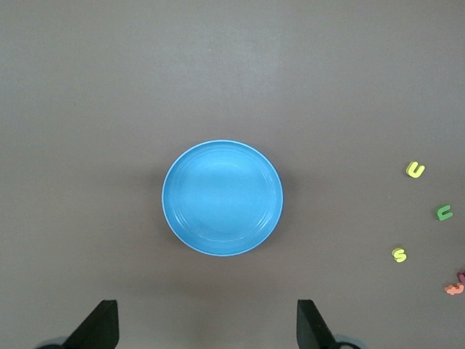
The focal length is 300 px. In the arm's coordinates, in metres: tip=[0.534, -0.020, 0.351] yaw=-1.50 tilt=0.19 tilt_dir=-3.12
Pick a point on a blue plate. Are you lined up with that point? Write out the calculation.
Blue plate: pixel (222, 190)
Where the gripper would land: (222, 169)
Offset right in the picture: about -0.001 m
Offset up in the picture: about -0.034 m
Picture right, in the arm's axes = (cos(yaw), sin(yaw)) = (cos(-1.50), sin(-1.50)) = (0.071, -0.997)
Picture up, in the arm's axes = (-sin(yaw), cos(yaw)) = (0.997, 0.071)
Move = offset right * picture right + offset up * picture up = -0.001 * (0.071, -0.997) + (-0.034) * (0.997, 0.071) = (-0.034, -0.001) m
New position = tip + move = (0.534, -0.020) + (-0.034, -0.001) = (0.500, -0.021) m
Length of the move = sqrt((-0.034)^2 + (-0.001)^2) = 0.034 m
Lined up (within 0.02 m)? 0.034 >= 0.02, so no
